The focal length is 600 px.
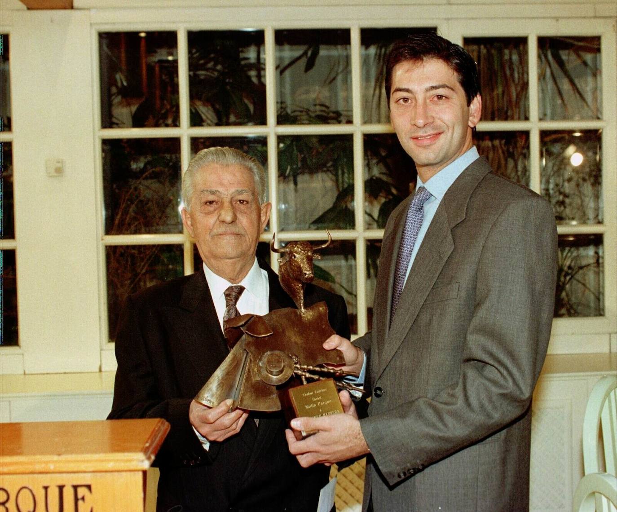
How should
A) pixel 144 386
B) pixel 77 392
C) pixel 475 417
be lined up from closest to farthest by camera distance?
1. pixel 475 417
2. pixel 144 386
3. pixel 77 392

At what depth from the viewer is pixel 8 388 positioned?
2.33 m

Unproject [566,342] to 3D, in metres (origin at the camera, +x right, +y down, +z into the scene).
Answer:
(1.14, 0.38, 2.65)

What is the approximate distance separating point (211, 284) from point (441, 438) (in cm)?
71

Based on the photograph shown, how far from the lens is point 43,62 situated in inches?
97.1

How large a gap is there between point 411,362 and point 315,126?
1.50 metres

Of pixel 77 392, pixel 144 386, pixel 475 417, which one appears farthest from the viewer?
pixel 77 392

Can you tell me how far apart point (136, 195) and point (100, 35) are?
68 centimetres

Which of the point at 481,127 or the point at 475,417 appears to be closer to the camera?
the point at 475,417

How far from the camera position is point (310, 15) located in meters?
2.53

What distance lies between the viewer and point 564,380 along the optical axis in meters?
2.42

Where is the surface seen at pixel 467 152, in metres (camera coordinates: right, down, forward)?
(0.39, -0.25, 1.45)

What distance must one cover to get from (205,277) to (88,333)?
1.13 metres

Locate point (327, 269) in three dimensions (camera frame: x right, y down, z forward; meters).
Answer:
(0.08, 0.06, 2.63)

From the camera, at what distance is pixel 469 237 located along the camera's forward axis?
50.1 inches

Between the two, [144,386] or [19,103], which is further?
[19,103]

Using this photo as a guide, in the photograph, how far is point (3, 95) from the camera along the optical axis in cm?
251

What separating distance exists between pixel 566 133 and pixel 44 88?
88.5 inches

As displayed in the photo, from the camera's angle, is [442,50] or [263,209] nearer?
[442,50]

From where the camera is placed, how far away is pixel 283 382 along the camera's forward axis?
4.20ft

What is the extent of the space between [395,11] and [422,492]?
1998 mm

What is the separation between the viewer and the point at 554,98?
266cm

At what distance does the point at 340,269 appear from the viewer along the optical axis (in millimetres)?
2633
